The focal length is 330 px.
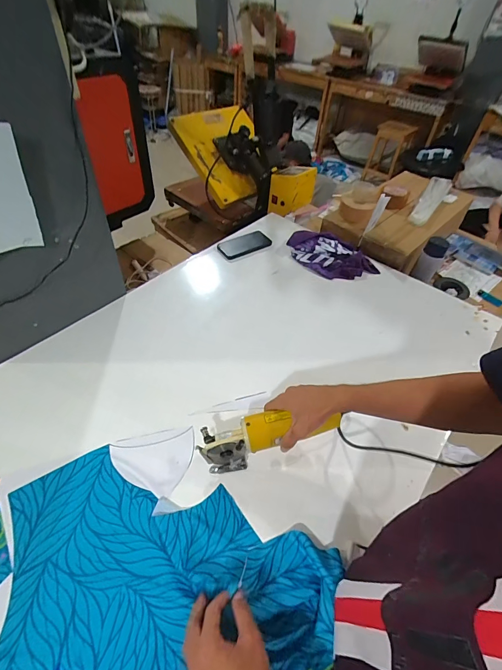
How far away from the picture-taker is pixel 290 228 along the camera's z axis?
112.5 cm

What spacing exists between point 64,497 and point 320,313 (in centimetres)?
72.6

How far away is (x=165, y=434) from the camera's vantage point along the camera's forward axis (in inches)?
25.13

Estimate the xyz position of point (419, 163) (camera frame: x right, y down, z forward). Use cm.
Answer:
(121.7, -124.1, 241.6)

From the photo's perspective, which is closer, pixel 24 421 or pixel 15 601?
pixel 15 601

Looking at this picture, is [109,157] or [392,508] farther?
[109,157]

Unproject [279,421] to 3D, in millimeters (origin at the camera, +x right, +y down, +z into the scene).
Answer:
(47, 144, 556)

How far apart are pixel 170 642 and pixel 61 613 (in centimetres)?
15.2

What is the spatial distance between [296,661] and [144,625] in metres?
0.21

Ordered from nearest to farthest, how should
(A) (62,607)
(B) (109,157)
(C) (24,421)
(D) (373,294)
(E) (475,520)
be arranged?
(E) (475,520)
(A) (62,607)
(C) (24,421)
(D) (373,294)
(B) (109,157)

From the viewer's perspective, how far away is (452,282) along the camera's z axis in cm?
103.8

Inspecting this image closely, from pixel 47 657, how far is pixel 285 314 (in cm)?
79.9

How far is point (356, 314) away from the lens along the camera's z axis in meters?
0.94

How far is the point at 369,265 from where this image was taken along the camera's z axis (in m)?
0.98

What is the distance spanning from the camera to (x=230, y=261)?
101.6 cm

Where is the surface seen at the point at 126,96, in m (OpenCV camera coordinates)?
(-0.376, -0.721, 1.012)

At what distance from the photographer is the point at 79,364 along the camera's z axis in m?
0.73

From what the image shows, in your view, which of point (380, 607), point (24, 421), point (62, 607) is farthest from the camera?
point (24, 421)

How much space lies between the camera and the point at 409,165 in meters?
2.42

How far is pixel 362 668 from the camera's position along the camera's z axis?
33.3 centimetres

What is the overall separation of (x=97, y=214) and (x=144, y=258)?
0.56 meters

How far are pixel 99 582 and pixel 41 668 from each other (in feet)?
0.32

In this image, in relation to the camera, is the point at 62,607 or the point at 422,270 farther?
the point at 422,270
